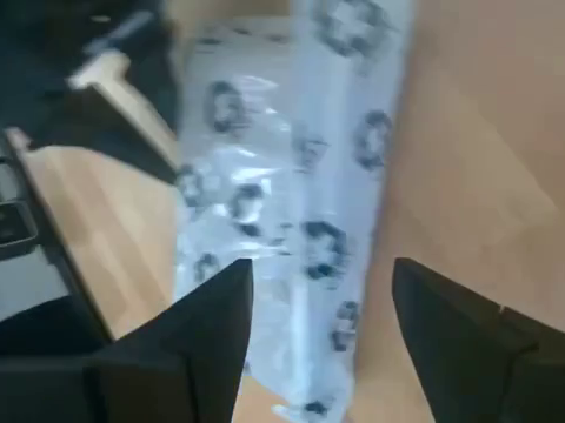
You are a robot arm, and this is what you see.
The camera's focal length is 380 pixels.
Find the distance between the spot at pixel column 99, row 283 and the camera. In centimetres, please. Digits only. 31.8
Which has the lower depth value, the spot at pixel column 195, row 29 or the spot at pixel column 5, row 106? spot at pixel column 5, row 106
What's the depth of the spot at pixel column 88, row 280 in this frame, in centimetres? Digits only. 32.6
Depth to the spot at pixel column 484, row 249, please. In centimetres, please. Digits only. 14.9
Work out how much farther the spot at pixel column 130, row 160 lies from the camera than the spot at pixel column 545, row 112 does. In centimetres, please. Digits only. 7.0
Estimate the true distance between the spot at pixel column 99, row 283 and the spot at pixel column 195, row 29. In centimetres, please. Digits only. 21.9
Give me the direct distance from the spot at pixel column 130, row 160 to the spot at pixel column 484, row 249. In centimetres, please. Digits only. 17.4
